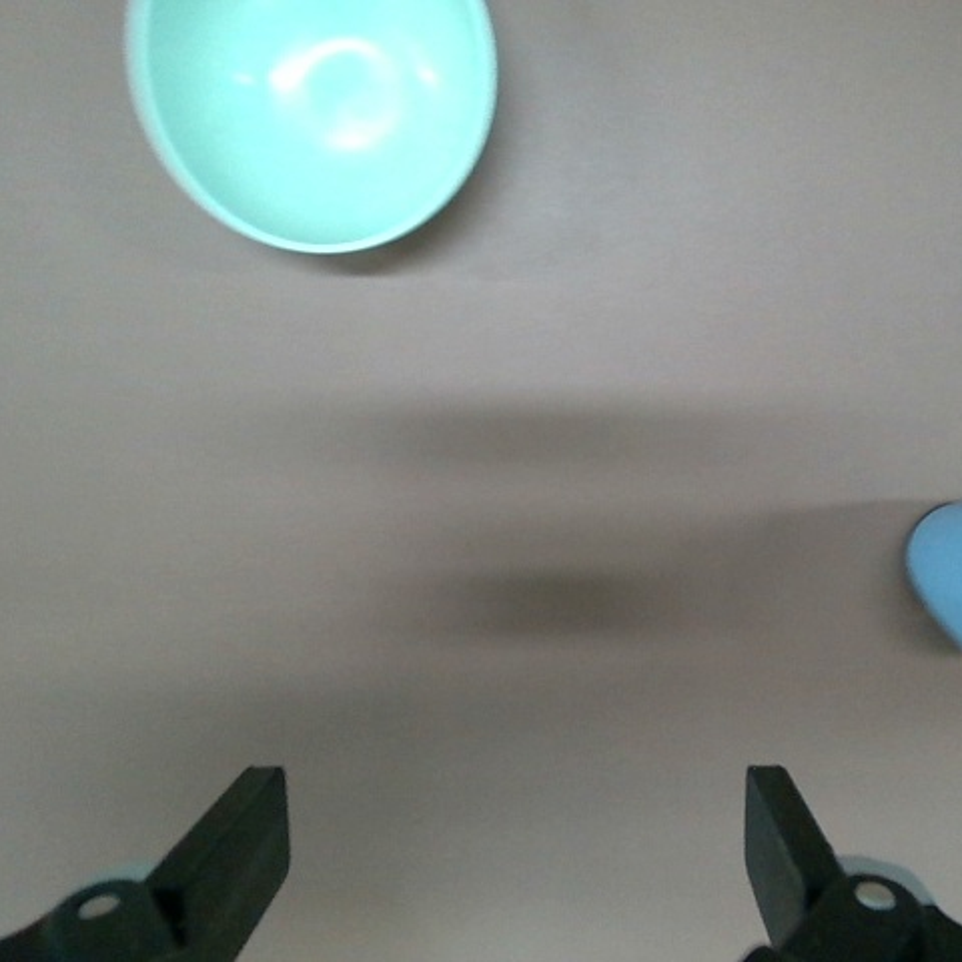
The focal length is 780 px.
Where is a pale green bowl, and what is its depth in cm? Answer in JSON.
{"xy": [323, 125], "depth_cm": 33.9}
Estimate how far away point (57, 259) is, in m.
0.353
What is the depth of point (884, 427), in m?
0.396
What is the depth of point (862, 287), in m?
0.378
